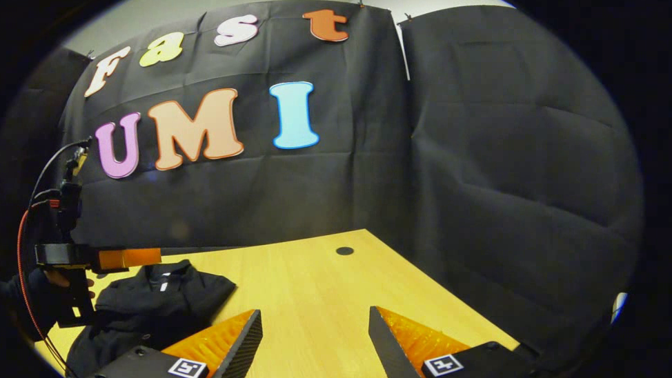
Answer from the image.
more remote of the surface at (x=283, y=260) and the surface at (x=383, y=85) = the surface at (x=383, y=85)
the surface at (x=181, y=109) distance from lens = 27.0 inches
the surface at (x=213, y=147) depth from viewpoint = 29.4 inches
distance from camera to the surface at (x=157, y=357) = 1.8 inches
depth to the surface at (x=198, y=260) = 23.3 inches
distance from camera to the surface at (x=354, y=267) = 22.3 inches
